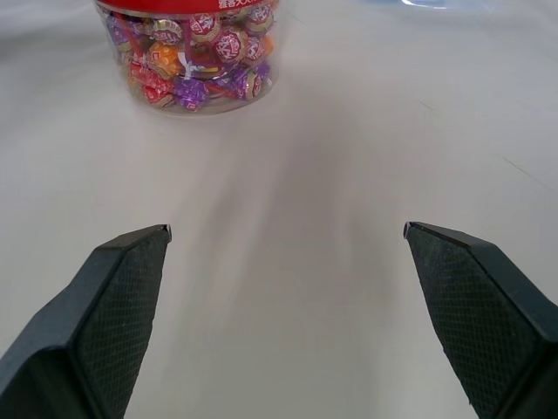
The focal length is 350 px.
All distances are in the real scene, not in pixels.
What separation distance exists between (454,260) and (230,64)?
21.1cm

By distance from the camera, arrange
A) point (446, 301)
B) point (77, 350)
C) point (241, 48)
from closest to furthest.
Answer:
1. point (77, 350)
2. point (446, 301)
3. point (241, 48)

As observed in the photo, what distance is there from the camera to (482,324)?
6.7 centimetres

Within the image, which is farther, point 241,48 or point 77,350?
point 241,48

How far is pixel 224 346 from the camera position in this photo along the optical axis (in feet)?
0.476

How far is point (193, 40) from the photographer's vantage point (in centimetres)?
22.1

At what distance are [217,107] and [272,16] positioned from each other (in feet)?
0.252

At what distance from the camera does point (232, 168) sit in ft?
0.742

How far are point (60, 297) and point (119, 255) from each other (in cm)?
1.3

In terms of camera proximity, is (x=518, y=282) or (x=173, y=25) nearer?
(x=518, y=282)

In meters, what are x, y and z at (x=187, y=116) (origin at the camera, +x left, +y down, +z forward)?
(0.066, -0.072, 0.266)

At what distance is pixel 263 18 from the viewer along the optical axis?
0.238 m

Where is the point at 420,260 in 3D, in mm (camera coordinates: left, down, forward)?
(-41, 14, 95)

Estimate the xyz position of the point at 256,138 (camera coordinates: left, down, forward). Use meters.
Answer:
(0.011, -0.051, 0.248)

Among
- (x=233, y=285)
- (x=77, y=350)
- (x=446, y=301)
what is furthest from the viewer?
(x=233, y=285)

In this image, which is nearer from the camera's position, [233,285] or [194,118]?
[233,285]

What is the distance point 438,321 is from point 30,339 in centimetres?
8.6

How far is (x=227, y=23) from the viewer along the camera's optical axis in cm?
22.2

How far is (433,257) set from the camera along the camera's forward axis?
0.087 meters

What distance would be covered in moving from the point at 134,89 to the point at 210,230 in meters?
0.139

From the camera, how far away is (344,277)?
0.550 feet

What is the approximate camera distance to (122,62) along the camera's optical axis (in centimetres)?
24.3

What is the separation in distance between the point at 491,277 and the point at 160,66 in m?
0.234
